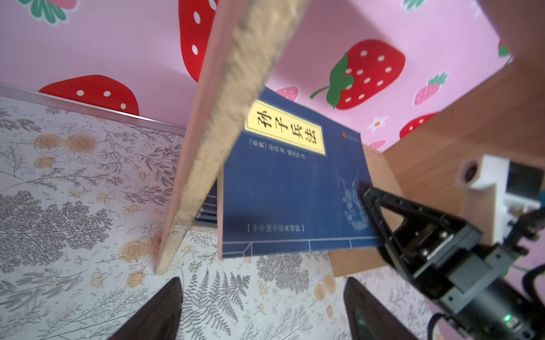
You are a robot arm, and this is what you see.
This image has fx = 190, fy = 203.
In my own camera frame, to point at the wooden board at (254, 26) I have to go up.
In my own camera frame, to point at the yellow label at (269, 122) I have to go up.
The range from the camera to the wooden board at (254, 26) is 0.049 m.
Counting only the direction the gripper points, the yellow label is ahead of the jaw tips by 0.111 m.
